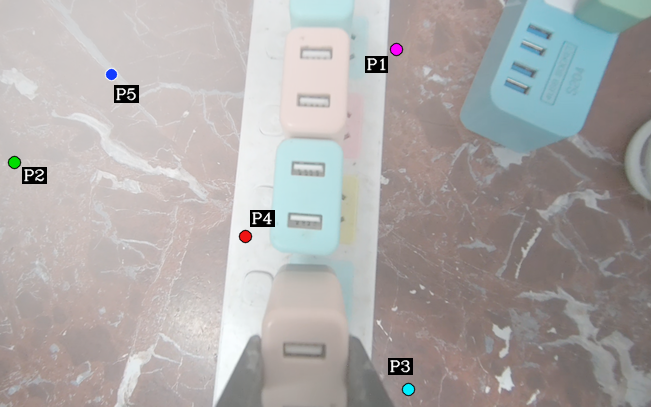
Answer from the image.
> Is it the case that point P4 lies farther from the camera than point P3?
no
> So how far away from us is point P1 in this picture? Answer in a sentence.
Measured from the camera, point P1 is 18.6 cm away.
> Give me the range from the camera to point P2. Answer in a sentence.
Point P2 appears at a camera distance of 17.3 cm.
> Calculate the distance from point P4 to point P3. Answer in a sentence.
The direct distance between point P4 and point P3 works out to 12.8 cm.
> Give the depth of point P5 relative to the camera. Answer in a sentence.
Measured from the camera, point P5 is 17.9 cm away.
